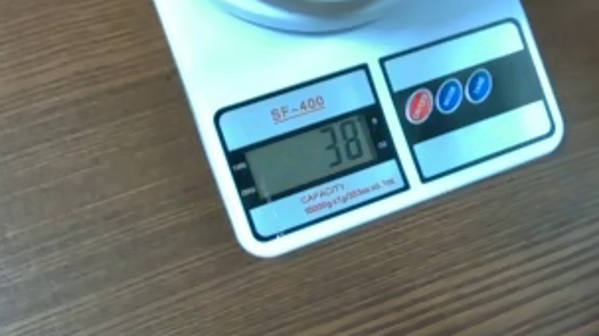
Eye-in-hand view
**Question:** From the camera, how far is point column 544, row 293 (mm)?
**Answer:** Roughly 282 mm.

**Question:** Give me the depth of point column 538, row 24. Report lengths in mm.
**Answer:** Point column 538, row 24 sits about 306 mm away.

**Question:** Distance of point column 151, row 184 from the lens (mm)?
**Answer:** Its depth is about 269 mm.

**Question:** Estimate depth: point column 435, row 295. Report lengths in mm.
**Answer:** The depth is 275 mm.

**Question:** What's the z-distance of point column 117, row 303 from the camera (mm)?
**Answer:** Estimated at 259 mm.

**Question:** Guess how far point column 562, row 259 is from the lens. Report lengths in mm.
**Answer:** It's roughly 285 mm from the lens.

**Question:** how far away is point column 431, row 311 from the camera in this shot
Report lengths in mm.
**Answer:** Close to 274 mm.

